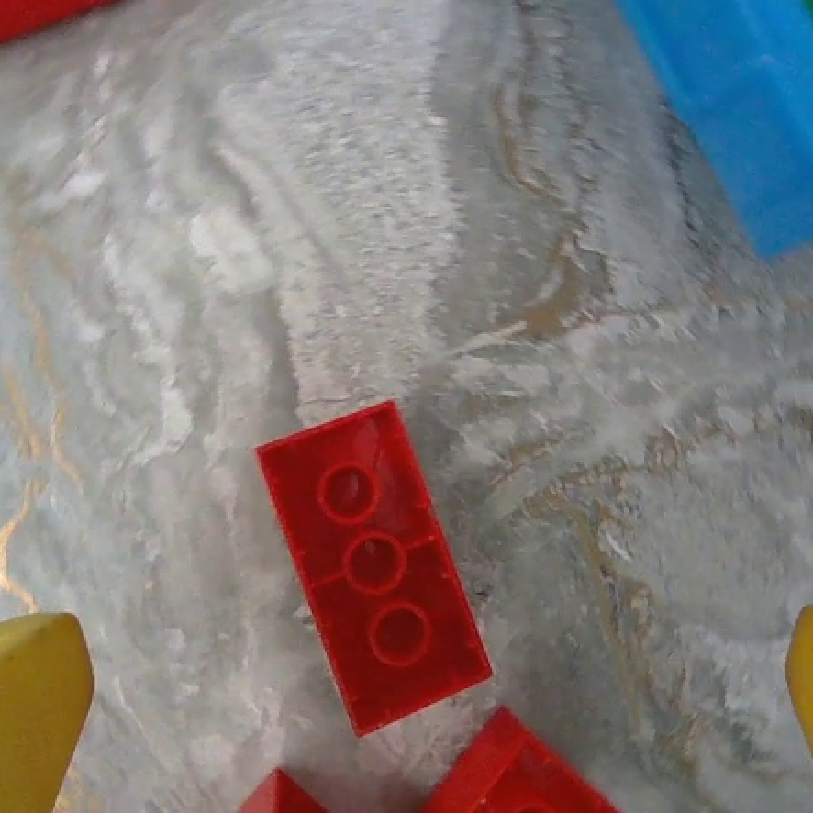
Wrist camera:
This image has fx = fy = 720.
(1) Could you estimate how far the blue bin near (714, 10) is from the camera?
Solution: I'd estimate 158 mm.
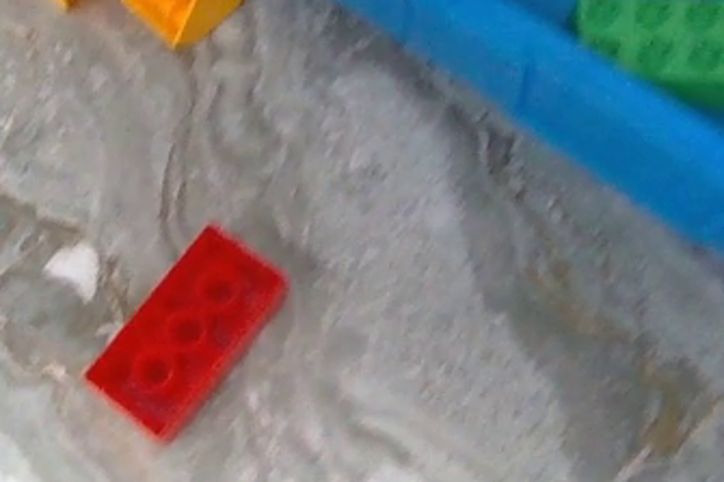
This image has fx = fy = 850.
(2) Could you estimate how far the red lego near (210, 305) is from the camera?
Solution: I'd estimate 266 mm.
